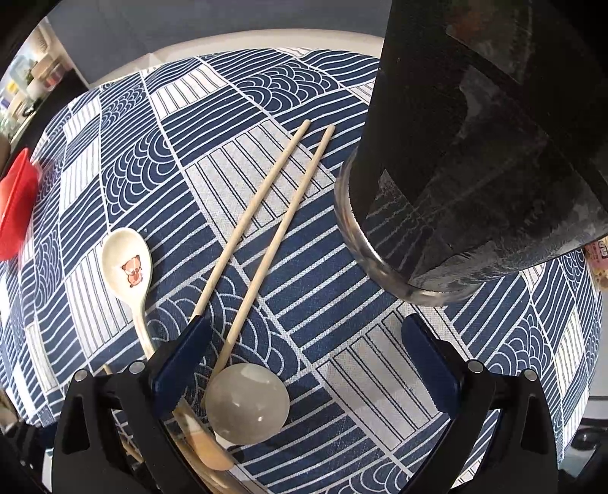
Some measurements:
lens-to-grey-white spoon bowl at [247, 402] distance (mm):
94
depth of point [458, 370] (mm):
62
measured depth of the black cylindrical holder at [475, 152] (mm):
35
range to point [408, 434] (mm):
93
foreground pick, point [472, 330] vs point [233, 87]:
point [472, 330]
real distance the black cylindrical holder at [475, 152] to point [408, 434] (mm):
139
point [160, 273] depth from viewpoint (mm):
120
